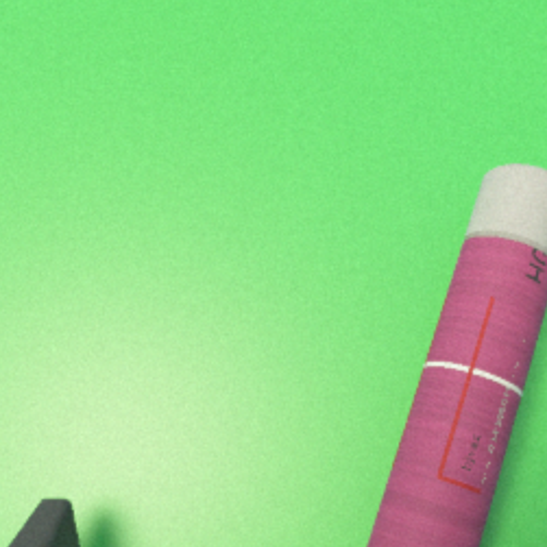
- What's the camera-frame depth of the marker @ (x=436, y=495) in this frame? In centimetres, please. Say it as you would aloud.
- Ten centimetres
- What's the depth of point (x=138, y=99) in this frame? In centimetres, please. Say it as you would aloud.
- Fifteen centimetres
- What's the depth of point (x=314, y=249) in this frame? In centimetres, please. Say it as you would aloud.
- Thirteen centimetres
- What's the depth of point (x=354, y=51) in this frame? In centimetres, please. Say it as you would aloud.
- Fifteen centimetres
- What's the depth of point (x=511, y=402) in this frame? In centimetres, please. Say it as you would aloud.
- Eleven centimetres
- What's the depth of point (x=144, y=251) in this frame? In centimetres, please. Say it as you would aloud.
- Fourteen centimetres
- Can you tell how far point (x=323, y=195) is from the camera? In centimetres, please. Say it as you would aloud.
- Fourteen centimetres
